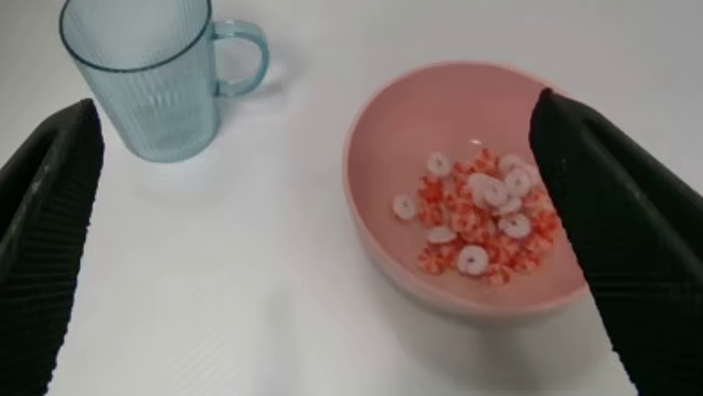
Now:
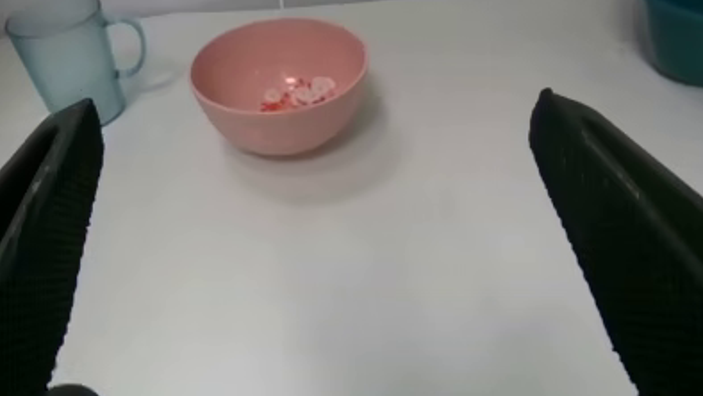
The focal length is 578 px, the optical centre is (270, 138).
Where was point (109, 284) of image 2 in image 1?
out of view
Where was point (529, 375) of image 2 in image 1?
out of view
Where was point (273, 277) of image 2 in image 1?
out of view
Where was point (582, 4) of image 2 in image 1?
out of view
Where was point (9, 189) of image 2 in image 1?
on the gripper
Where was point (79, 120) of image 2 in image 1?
on the gripper
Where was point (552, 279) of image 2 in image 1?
out of view
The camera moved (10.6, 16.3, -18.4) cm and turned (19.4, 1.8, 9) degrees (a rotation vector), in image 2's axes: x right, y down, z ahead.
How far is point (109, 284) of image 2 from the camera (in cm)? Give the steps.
Match in image 1: out of view, so can't triangulate
Estimated depth ≈ 40.1 cm
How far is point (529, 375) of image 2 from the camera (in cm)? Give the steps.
Match in image 1: out of view, so can't triangulate
Estimated depth ≈ 31.6 cm
